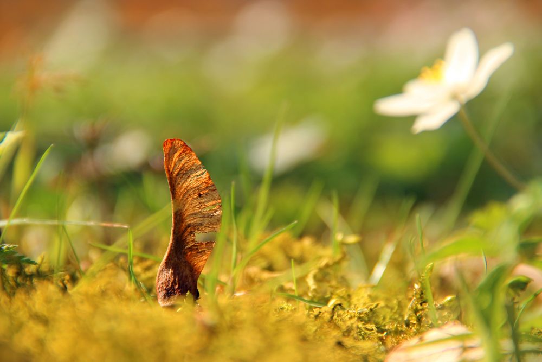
Measured end to end, the white flower at pixel [446, 83] is approximately 4.0 cm.
A string stretched from the white petal at pixel [404, 105] to the flower stem at pixel [488, 152] would measure 3.1 cm.
In the real world, the longest dimension of the maple seed is about 3.0 cm.
